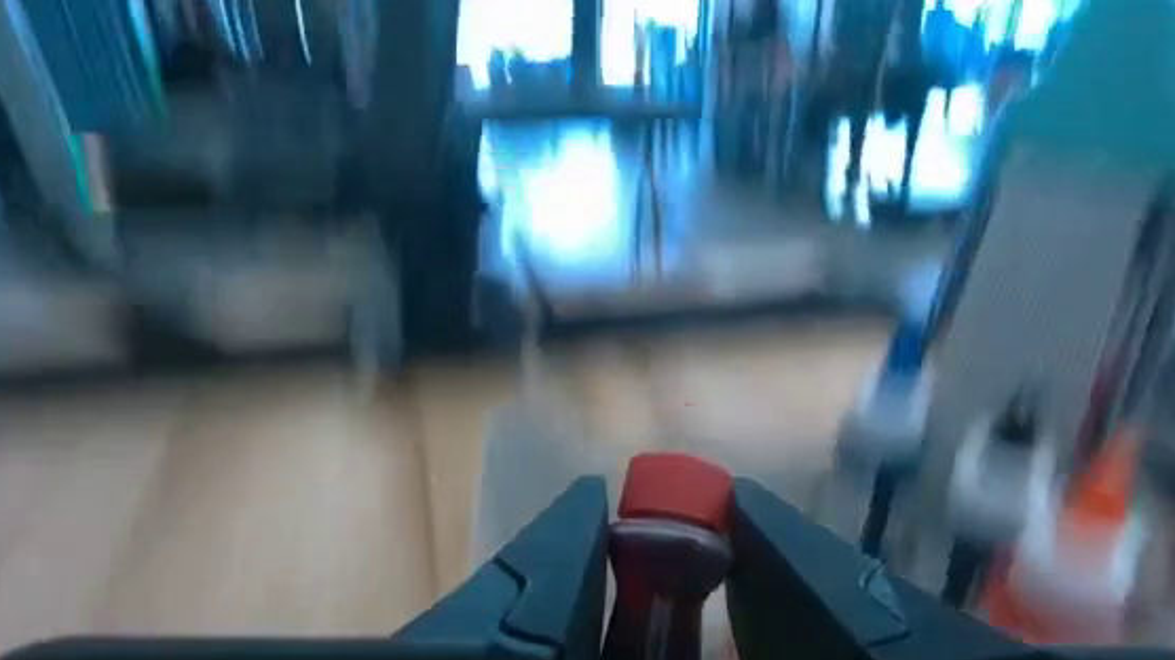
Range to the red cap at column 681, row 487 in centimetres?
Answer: 9.4 centimetres
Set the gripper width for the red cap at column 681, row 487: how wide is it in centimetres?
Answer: 1.5 centimetres
